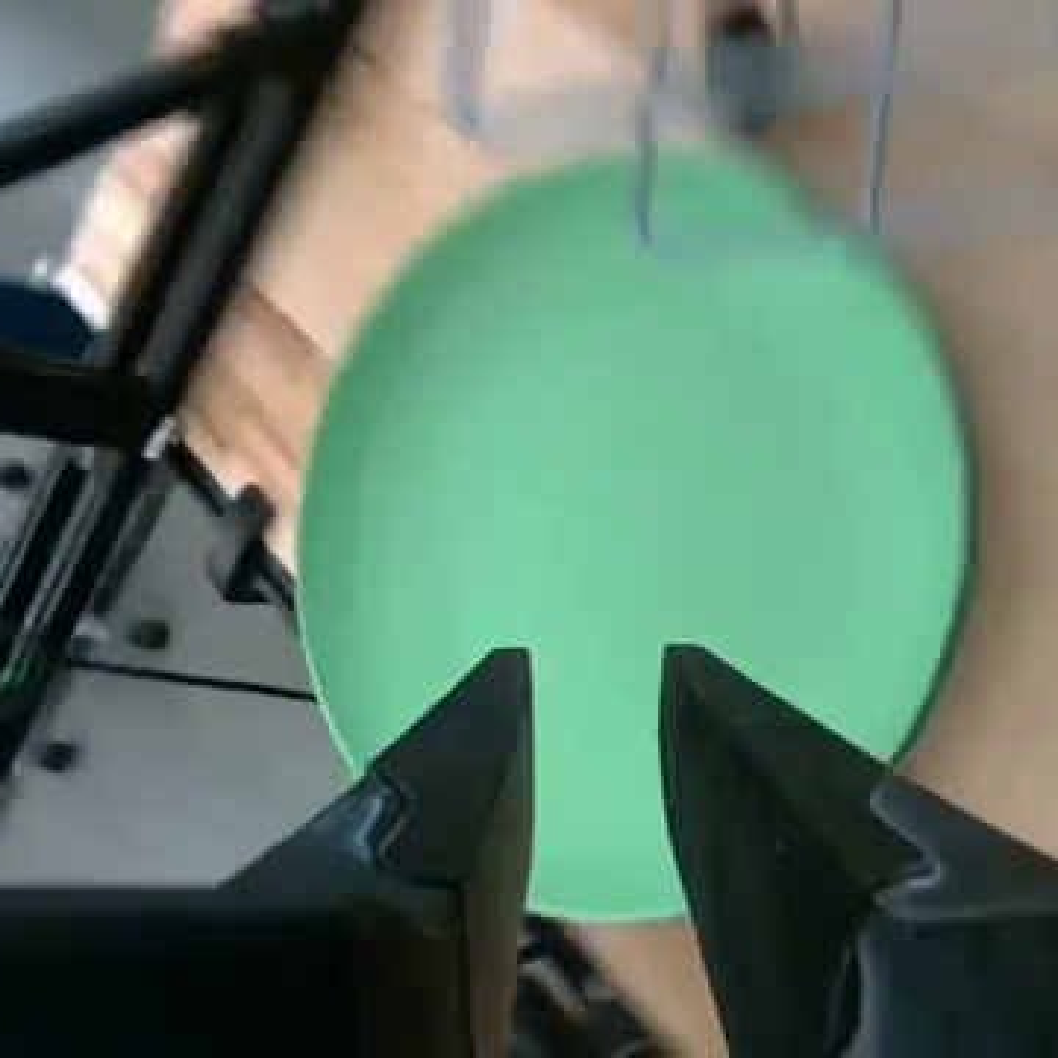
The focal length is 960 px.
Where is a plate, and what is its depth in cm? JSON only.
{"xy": [636, 501], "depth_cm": 35.0}
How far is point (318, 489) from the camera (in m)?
0.392
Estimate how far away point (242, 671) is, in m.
1.479
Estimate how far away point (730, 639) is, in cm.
32.4
